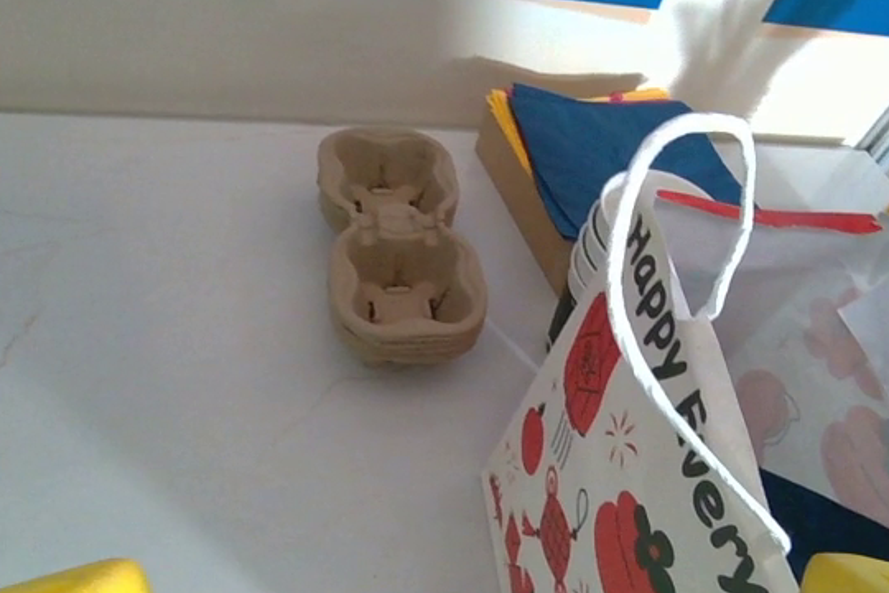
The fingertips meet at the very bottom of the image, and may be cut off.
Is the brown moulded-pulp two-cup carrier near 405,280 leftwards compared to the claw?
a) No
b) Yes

b)

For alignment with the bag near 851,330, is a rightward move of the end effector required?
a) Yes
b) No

a)

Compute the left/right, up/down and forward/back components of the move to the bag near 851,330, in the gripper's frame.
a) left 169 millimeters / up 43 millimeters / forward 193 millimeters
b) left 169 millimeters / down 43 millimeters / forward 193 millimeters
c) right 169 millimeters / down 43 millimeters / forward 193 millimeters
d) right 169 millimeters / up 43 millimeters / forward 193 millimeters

c)

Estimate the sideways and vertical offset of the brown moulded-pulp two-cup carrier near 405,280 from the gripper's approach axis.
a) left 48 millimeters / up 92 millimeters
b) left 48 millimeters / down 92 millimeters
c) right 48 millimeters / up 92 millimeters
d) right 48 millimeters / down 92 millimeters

b)

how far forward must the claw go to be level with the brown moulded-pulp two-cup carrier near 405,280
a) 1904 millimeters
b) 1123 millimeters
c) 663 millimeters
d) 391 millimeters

d)

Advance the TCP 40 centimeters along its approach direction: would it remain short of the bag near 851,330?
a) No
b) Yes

a)

